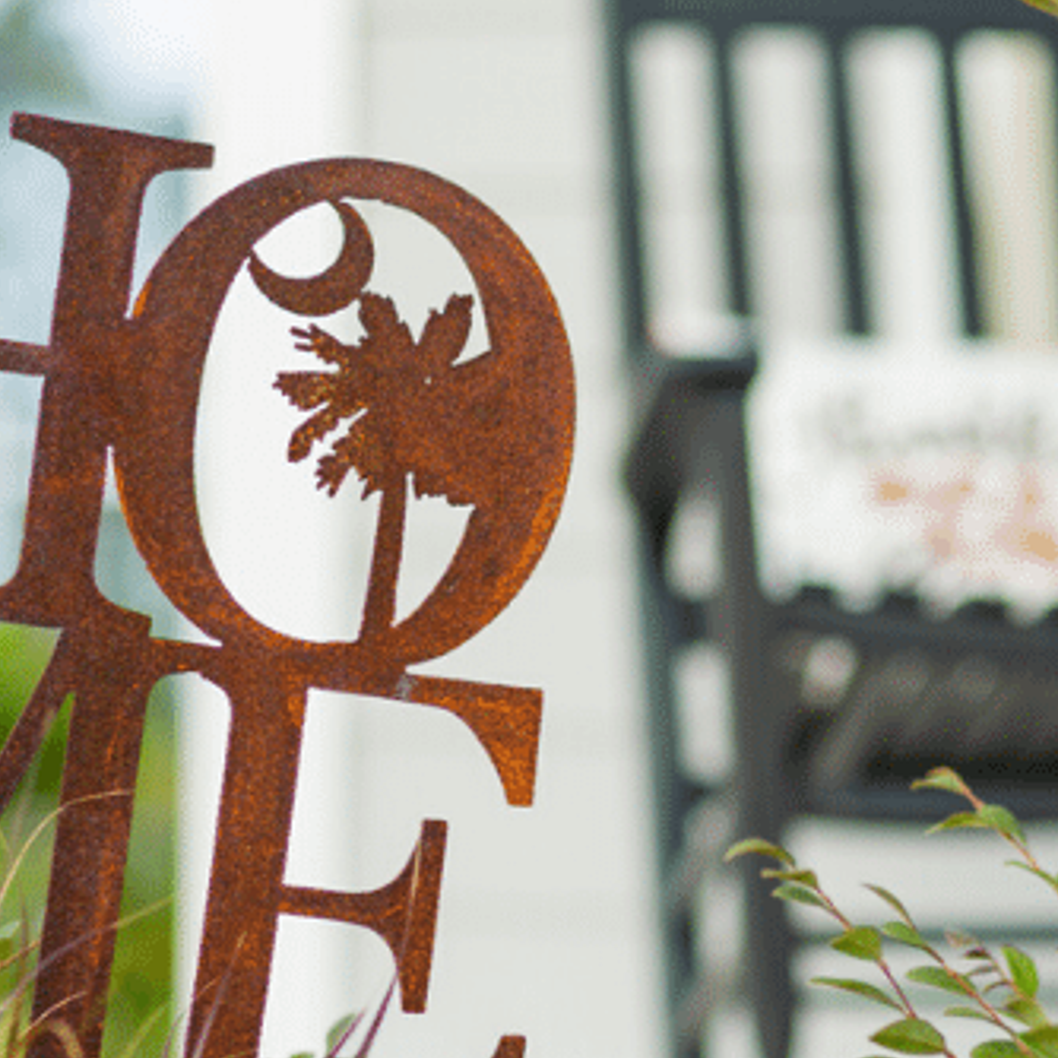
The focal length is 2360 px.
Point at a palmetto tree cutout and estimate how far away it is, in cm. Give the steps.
Location: (397, 426)
Edges: (384, 631), (397, 305)
Size in the image = sqrt((397 - 384)^2 + (631 - 305)^2) = 326 px
Physical size: about 16.5 cm
Distance = focal length * physical size / size in the image = 2360 * 16.5 / 326 = 119.4 cm
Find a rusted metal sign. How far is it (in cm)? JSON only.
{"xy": [112, 647], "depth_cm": 119.2}
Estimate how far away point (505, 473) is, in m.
1.207
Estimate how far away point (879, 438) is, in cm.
262.0
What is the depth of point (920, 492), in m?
2.598
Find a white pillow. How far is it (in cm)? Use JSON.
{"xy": [970, 473], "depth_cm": 261.3}
